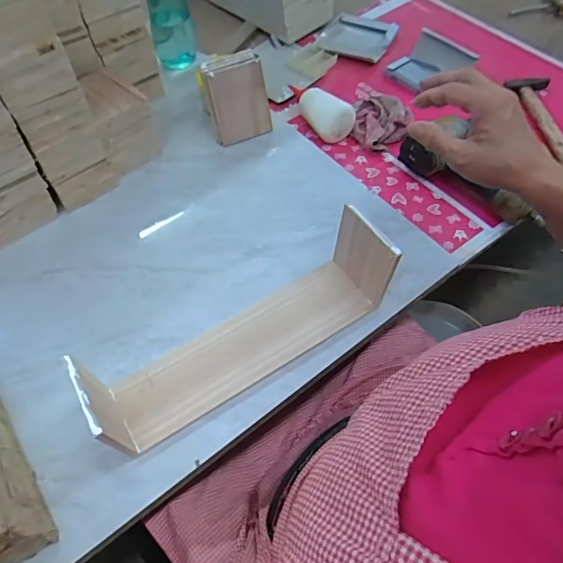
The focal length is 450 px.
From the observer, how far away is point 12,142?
527 mm

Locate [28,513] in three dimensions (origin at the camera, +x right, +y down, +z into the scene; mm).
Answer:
(-235, 215, 400)

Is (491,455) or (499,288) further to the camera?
(499,288)

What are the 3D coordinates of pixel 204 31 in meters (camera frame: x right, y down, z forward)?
(-0.176, -0.566, 1.017)

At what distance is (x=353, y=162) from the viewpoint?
2.414 ft

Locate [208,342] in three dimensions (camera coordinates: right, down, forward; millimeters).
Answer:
(-88, 74, 537)

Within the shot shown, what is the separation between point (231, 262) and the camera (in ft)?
2.022

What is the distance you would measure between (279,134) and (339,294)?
12.66 inches

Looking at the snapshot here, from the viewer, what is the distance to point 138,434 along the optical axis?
48.0 cm

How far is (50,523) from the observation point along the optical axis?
42.5 cm

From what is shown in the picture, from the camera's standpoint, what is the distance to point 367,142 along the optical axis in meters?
0.745

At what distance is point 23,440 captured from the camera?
483 millimetres

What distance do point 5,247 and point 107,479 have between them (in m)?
0.361

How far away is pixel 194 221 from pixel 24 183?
9.00 inches

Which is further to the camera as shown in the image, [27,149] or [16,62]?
[27,149]

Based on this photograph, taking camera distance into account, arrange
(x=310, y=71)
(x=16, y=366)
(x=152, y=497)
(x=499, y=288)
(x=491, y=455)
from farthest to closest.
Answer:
(x=499, y=288) > (x=310, y=71) > (x=16, y=366) > (x=152, y=497) > (x=491, y=455)

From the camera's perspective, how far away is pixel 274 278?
59.8 centimetres

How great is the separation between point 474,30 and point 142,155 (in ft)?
2.295

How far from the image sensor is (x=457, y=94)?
43.7 cm

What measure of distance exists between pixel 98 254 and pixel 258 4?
61.5 centimetres

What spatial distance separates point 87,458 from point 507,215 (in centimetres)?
63.0

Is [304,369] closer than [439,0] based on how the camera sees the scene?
Yes

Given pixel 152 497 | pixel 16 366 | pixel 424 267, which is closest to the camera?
pixel 152 497
